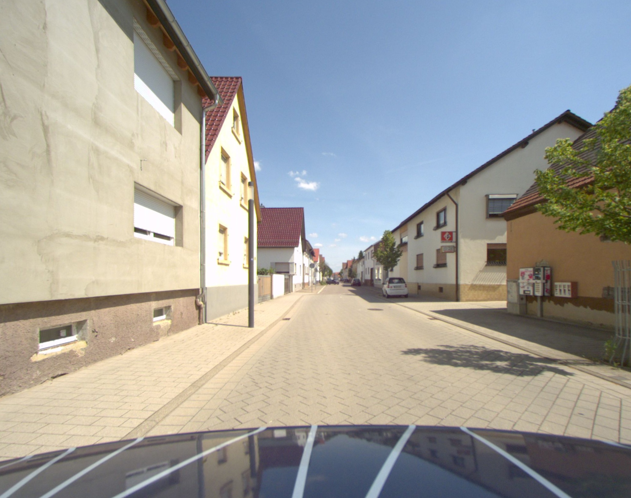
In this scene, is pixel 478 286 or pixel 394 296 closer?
pixel 478 286

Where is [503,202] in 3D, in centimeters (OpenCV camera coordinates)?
(1098, -263, 1725)

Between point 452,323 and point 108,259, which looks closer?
point 108,259

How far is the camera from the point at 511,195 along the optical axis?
17.1 meters

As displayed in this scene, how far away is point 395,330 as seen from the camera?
8603 millimetres

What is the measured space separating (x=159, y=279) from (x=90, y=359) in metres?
2.21

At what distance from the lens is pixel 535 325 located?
924 centimetres

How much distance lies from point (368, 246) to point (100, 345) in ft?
175

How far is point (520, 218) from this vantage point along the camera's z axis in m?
11.9

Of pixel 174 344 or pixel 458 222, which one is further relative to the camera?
pixel 458 222

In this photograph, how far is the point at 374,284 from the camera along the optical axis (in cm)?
5013

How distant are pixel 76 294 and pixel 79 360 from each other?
1100 mm

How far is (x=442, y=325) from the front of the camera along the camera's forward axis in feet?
31.8

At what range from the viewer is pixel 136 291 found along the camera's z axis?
225 inches

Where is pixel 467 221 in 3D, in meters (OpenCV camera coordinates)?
(9.05, -1.52, 17.44)

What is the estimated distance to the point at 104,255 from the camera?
4.99m

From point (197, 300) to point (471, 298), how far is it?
50.5 feet

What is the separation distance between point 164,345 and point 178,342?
39 cm

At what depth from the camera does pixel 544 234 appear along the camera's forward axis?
417 inches

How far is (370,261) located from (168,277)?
166 feet

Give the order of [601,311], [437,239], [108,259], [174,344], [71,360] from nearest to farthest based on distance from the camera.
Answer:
1. [71,360]
2. [108,259]
3. [174,344]
4. [601,311]
5. [437,239]

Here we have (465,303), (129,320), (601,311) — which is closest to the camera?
(129,320)

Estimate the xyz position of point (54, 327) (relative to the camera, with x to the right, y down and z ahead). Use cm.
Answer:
(-379, 116, 411)
